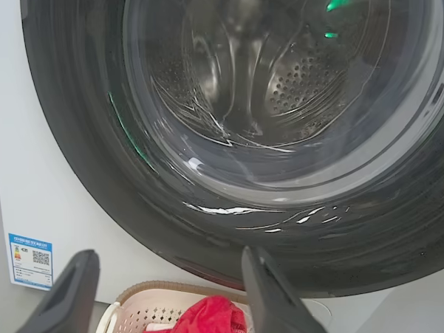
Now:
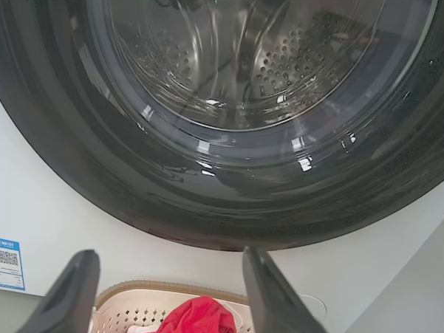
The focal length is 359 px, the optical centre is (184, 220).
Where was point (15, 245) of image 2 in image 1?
[48, 246]
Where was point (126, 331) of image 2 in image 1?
[145, 328]
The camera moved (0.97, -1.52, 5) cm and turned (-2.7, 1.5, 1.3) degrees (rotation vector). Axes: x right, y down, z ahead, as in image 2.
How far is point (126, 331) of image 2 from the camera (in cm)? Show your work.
Match in image 1: (145, 328)
Lens distortion: small
With the camera's turn undone = (145, 328) rotated by (2.7, -1.5, -1.3) degrees = (138, 311)
Disparity in y = 311 - 331 = -20 px
Pixels from centre = 311 - 220 = 91 px
Depth = (focal length · move down - pixels from centre · move ahead) / disparity = (359 · (-1.52) - 91 · 5) / (-20) = (-545.68 - 455) / (-20) = -1000.68 / (-20) = 50.0 cm
